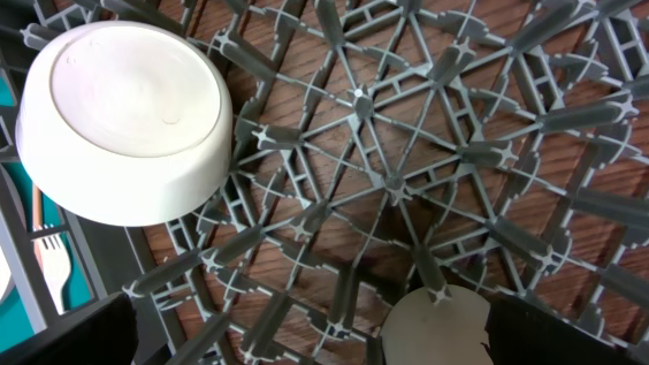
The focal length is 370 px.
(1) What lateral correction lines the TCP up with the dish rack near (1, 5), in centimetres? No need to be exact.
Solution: Left 23 cm.
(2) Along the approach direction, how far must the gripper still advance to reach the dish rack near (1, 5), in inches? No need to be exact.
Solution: About 9 in.
